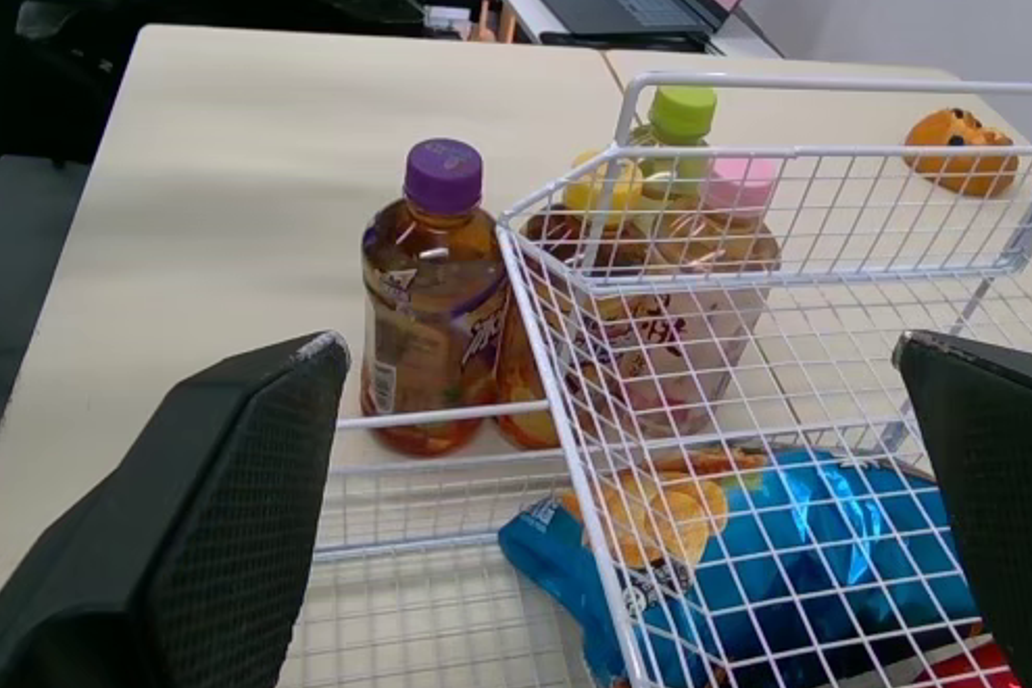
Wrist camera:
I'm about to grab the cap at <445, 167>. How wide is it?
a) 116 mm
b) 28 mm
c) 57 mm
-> b
